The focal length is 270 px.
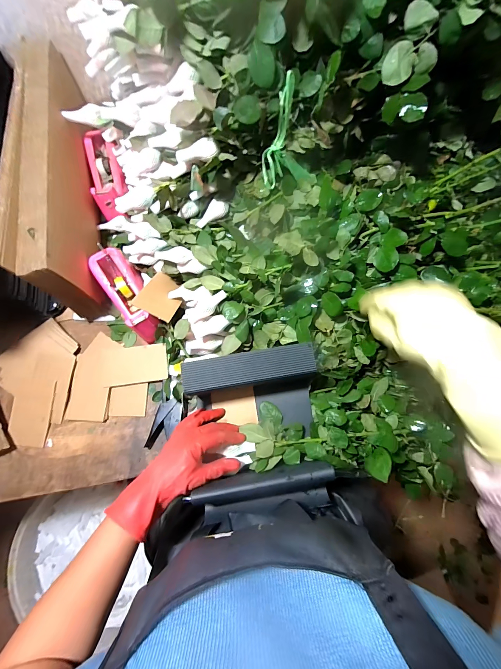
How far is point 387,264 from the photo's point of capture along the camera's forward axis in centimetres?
47.0

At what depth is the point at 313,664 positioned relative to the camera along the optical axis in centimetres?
17.0

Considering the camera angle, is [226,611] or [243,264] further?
[243,264]

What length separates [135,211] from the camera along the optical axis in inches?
26.38

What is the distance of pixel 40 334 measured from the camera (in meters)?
0.620

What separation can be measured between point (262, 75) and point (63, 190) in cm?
40.7

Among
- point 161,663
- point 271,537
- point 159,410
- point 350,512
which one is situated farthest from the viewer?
point 159,410

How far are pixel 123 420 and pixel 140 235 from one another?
41.0cm

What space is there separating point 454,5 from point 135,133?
1.815 feet

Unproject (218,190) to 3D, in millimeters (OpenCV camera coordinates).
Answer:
(-62, -295, 582)

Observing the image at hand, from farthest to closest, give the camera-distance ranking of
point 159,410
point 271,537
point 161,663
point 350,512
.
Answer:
1. point 159,410
2. point 350,512
3. point 271,537
4. point 161,663

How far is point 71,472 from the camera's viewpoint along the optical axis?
572 mm

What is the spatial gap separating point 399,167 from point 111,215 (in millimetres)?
657

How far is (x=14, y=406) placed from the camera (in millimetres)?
605

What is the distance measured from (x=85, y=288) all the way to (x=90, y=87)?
536mm

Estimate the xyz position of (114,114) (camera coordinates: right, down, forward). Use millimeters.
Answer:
(-268, -440, 583)

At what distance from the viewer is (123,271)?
594 millimetres

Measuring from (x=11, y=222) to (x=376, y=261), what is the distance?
0.615m

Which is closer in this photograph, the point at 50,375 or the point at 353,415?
the point at 353,415

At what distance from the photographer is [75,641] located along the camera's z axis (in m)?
0.311

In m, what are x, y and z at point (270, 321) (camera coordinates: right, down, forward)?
(0.041, -0.024, 0.526)

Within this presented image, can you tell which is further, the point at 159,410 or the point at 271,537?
the point at 159,410

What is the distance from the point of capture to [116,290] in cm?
58.0
